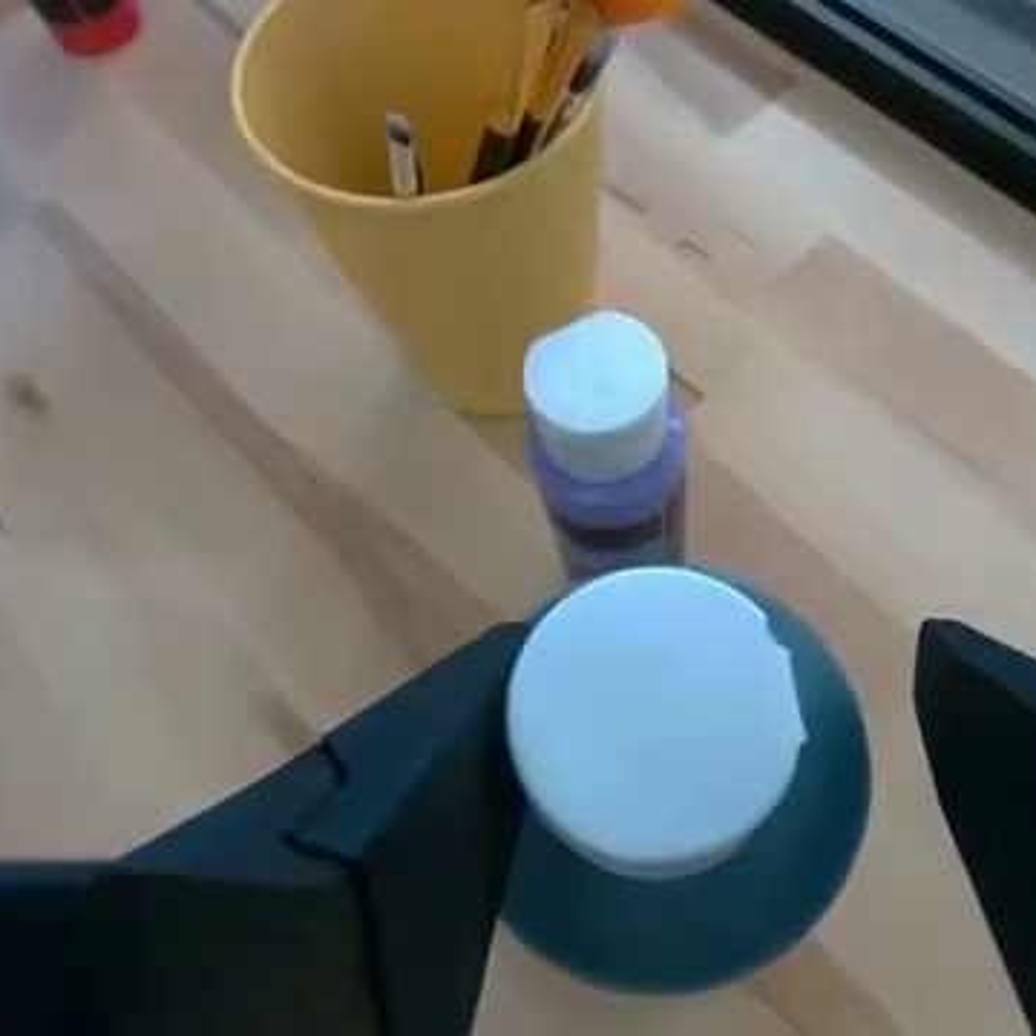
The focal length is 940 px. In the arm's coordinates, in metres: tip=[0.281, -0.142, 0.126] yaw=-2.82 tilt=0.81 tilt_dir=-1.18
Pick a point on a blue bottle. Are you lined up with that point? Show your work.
Blue bottle: at (657, 755)
Spot straight below the gripper: (746, 674)
Gap right in the picture ≈ -0.008 m
Gap up in the picture ≈ -0.014 m
Picture right, in the arm's axes = (cos(yaw), sin(yaw)) = (cos(-2.82), sin(-2.82)) = (-0.949, -0.316)
Picture up, in the arm's axes = (-sin(yaw), cos(yaw)) = (0.316, -0.949)
Move = gap right * picture right + gap up * picture up = -0.008 * (-0.949, -0.316) + (-0.014) * (0.316, -0.949) = (0.003, 0.016) m
Goal = tip + move = (0.281, -0.142) + (0.003, 0.016) = (0.284, -0.126) m
Length of the move = sqrt(0.003^2 + 0.016^2) = 0.016 m
Lined up (within 0.02 m)? 0.016 < 0.02, so yes
